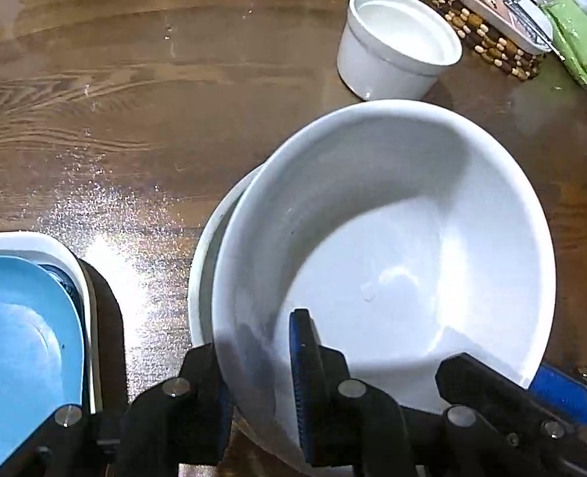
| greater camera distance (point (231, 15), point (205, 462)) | point (231, 15) |
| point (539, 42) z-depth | 29.7 cm |
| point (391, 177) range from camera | 12.5 cm |
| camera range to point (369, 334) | 13.4 cm |
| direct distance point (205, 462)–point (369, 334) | 8.4 cm |
